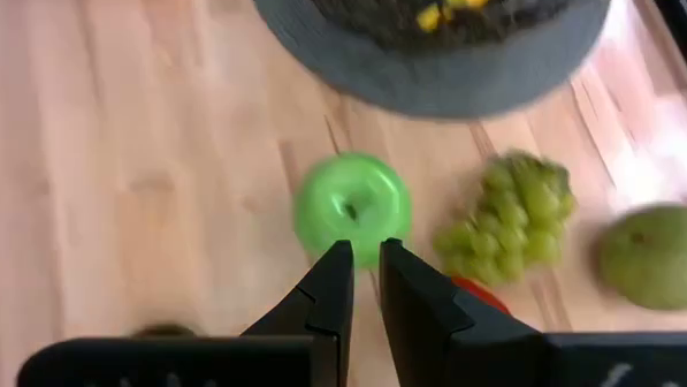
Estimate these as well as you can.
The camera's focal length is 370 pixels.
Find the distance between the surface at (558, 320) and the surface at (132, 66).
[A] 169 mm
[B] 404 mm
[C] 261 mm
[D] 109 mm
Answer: [B] 404 mm
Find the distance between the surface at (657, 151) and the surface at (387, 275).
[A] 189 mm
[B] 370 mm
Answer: [B] 370 mm
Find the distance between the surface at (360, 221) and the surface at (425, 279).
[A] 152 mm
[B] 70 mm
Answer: [A] 152 mm
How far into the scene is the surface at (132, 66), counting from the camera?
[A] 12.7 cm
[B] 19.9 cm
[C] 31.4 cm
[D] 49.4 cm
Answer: [C] 31.4 cm
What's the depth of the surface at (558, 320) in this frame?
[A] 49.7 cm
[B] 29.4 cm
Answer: [B] 29.4 cm
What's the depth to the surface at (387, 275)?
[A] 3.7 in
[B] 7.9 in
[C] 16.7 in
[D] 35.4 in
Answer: [A] 3.7 in
